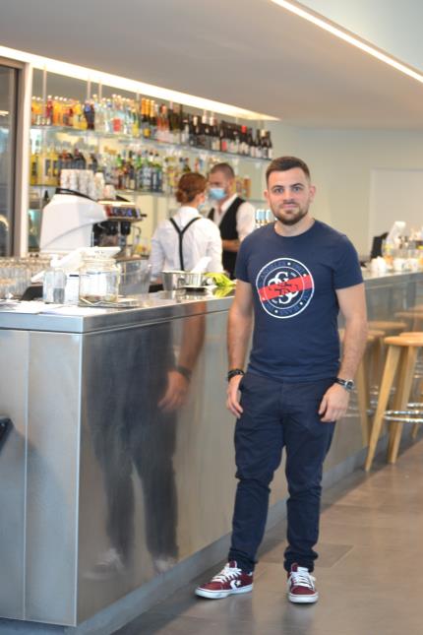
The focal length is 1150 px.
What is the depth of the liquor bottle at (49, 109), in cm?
882.4
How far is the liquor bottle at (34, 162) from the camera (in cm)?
877.3
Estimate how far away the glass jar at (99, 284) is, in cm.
391.2
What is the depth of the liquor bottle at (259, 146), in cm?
1218.0
